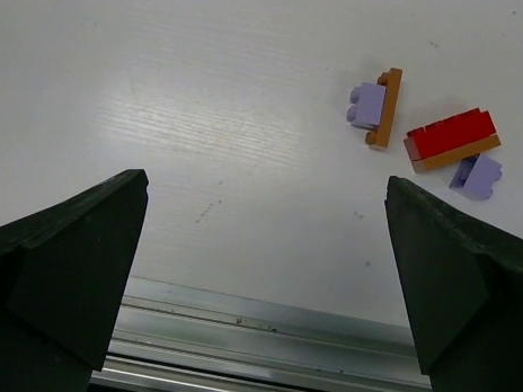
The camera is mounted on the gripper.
Sideways adjustment for the red lego at (451, 133) (m)?
0.14 m right.
The red lego at (451, 133): still ahead of the fingertips after they advance 0.067 m in the direction they face? (yes/no)
Yes.
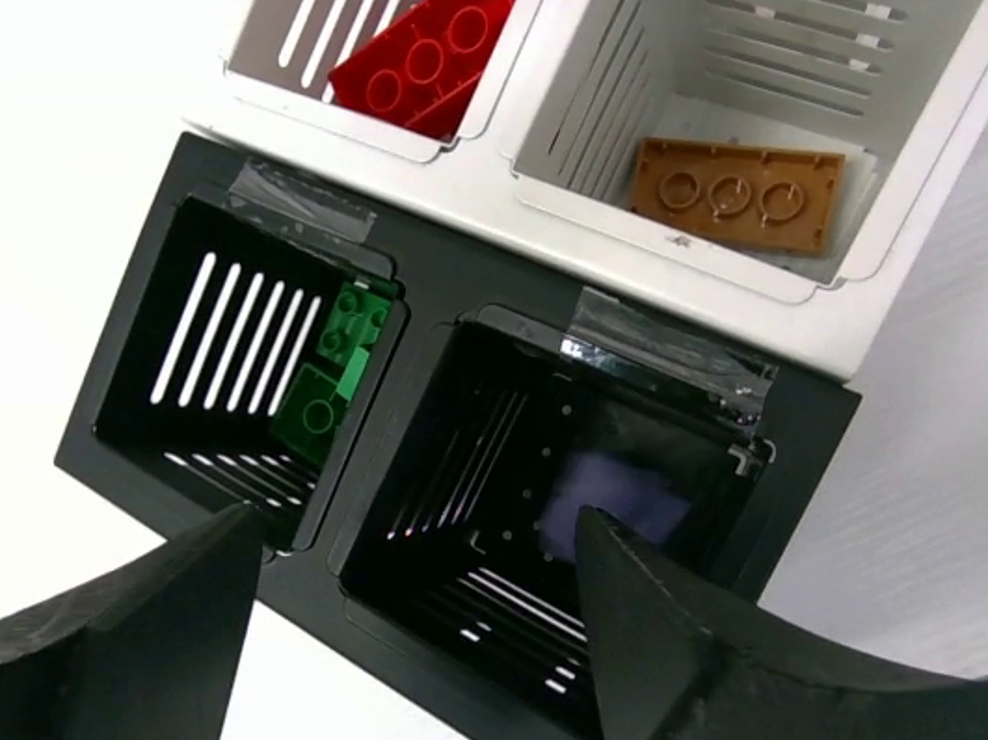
The red lego at (412, 79): still ahead of the fingertips after they advance 0.1 m in the direction they face? (yes/no)
Yes.
